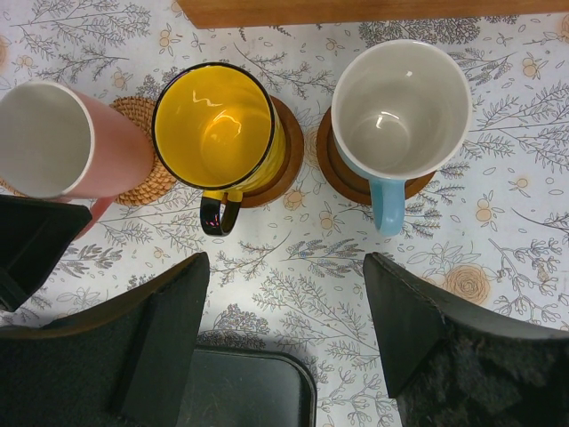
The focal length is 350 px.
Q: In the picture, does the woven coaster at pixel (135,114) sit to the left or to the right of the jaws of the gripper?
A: Left.
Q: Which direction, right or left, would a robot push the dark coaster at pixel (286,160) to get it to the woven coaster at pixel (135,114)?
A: Left.
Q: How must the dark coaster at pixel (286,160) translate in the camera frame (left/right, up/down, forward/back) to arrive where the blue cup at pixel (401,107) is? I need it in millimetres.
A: Right: 93 mm, then up: 38 mm, then back: 32 mm.
